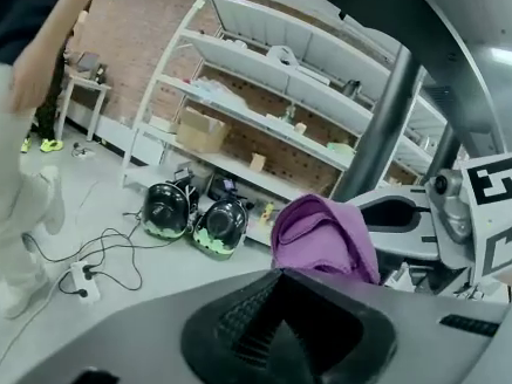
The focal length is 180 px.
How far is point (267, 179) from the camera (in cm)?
134.3
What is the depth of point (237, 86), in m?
1.721
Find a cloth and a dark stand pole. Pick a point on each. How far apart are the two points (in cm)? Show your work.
Cloth: pixel (318, 233), depth: about 14.0 cm
Dark stand pole: pixel (375, 150), depth: about 23.1 cm
Difference across the image: about 13.8 cm
Depth difference = 23.1 - 14.0 = 9.1 cm
Total distance = sqrt(difference across the image^2 + depth difference^2) = sqrt(13.8^2 + 9.1^2) = 16.5 cm
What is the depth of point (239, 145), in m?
1.856
